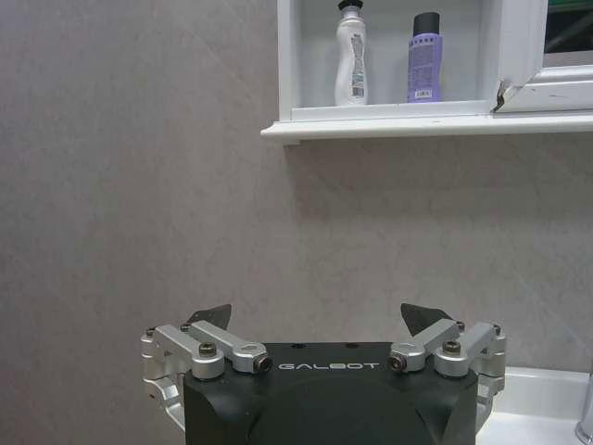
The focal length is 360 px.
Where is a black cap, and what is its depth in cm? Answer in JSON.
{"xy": [427, 23], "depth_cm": 46.8}
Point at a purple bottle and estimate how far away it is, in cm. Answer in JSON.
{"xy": [424, 59], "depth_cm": 47.1}
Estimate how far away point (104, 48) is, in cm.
63.1
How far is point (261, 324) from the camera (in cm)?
65.4
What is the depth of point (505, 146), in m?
0.532
